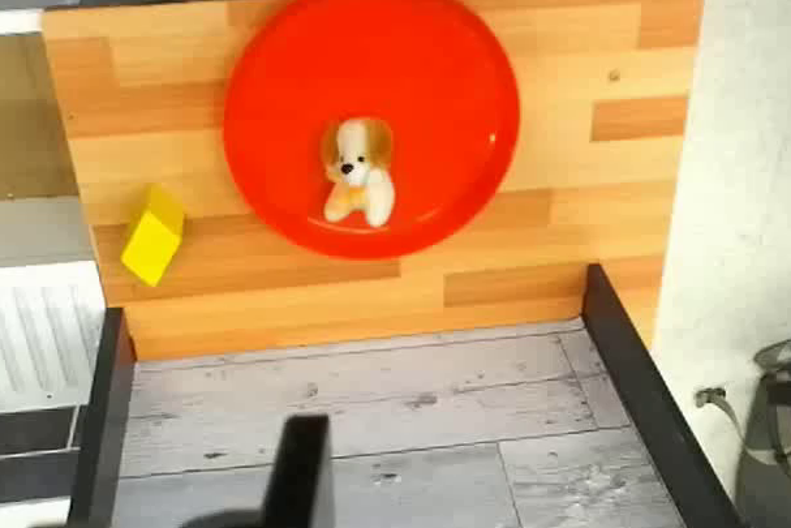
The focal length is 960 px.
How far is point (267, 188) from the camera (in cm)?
61.0
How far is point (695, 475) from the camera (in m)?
0.528
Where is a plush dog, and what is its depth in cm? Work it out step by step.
Pixel: (360, 141)
Edge pixels: (356, 119), (359, 208)
Apparent size = √((359 − 356)² + (208 − 119)²) = 89 px
Actual size ≈ 5.3 cm
Distance from the camera = focal length × actual size / apparent size = 960 × 5.3 / 89 = 57.2 cm
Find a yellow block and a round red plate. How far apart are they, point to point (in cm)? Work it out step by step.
Yellow block: at (157, 230), depth ≈ 58.5 cm
Round red plate: at (372, 50), depth ≈ 57.2 cm
Offset in the image plane ≈ 17.0 cm
Depth offset = 58.5 − 57.2 = 1.3 cm
Straight-line distance = √(offset in the image plane² + depth offset²) = √(17.0² + 1.3²) = 17.0 cm
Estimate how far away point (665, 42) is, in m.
0.590
